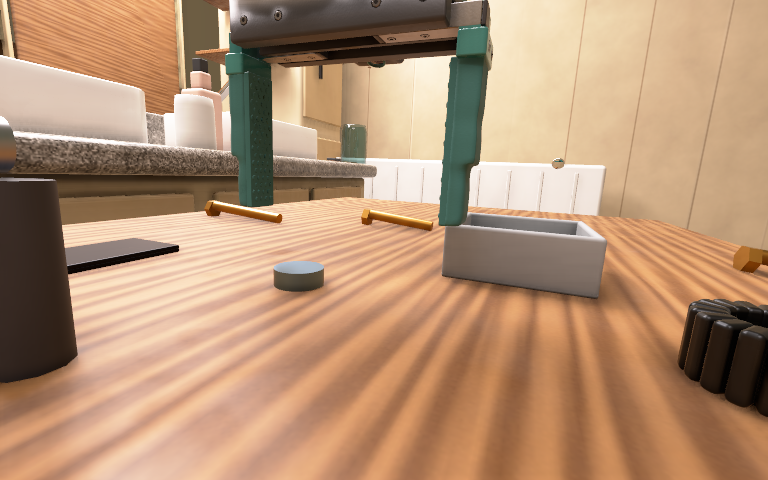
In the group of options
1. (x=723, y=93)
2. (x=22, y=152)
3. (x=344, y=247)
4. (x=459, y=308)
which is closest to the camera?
(x=459, y=308)

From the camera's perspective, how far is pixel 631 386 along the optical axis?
11.6cm

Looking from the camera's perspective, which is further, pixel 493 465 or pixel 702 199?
pixel 702 199

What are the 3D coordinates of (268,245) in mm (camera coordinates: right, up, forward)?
(-98, -5, 302)

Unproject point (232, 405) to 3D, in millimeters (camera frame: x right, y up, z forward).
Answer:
(-42, -46, 98)

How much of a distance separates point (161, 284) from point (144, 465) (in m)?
0.137

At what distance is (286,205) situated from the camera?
63.6cm

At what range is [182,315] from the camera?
15.5cm

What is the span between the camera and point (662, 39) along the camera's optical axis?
173.2 cm

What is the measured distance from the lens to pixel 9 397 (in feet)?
0.319

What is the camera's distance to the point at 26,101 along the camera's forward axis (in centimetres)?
63.2

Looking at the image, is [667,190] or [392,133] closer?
[667,190]

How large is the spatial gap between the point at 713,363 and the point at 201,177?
3.085ft

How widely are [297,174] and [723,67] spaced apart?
6.656ft

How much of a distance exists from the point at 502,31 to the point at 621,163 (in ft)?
3.166

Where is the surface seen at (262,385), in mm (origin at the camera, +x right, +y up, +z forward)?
(-37, -44, 108)

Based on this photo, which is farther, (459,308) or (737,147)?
(737,147)

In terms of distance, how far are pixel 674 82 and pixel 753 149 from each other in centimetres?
47.2

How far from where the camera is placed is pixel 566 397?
10.9 centimetres

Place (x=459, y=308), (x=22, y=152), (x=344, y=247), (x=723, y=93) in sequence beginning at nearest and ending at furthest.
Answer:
1. (x=459, y=308)
2. (x=344, y=247)
3. (x=22, y=152)
4. (x=723, y=93)

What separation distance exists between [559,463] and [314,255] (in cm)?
21.7

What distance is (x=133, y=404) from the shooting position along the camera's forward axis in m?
0.097

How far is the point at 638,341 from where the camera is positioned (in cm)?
15.0
